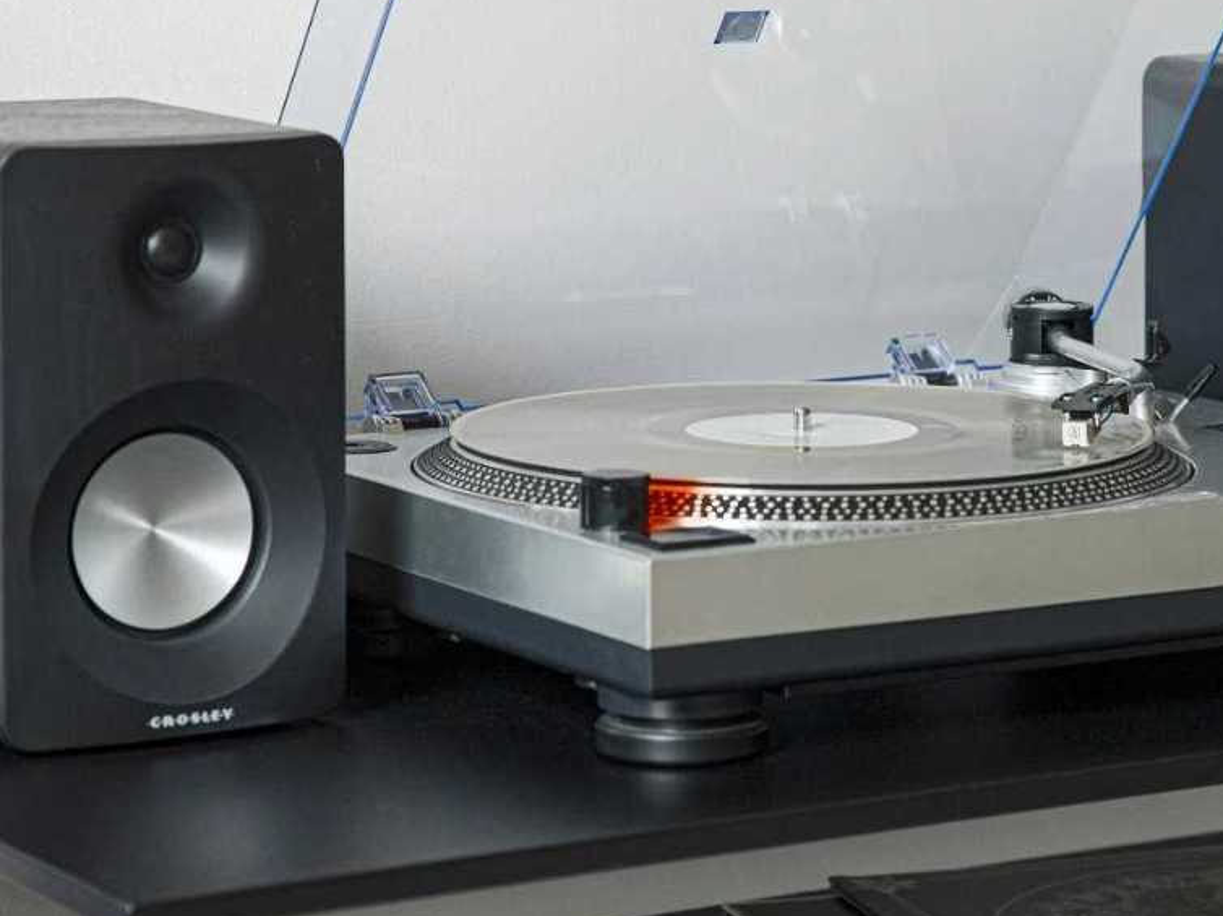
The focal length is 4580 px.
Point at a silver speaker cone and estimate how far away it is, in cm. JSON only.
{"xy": [163, 532], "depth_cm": 182.7}
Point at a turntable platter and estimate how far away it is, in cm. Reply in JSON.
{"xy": [798, 454], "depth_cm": 188.6}
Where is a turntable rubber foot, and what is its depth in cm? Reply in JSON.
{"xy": [680, 728], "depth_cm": 178.7}
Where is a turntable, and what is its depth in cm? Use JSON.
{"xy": [810, 198], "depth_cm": 209.8}
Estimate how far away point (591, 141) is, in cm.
202.3
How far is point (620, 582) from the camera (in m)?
1.741
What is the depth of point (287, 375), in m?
1.822
